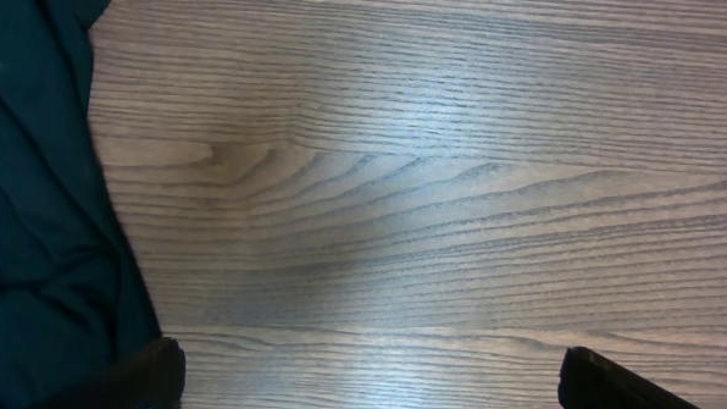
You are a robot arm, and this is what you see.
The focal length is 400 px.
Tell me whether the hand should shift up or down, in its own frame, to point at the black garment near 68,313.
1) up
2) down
2

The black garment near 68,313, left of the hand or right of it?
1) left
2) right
1

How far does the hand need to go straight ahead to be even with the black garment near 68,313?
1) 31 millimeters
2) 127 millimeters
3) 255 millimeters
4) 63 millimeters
2

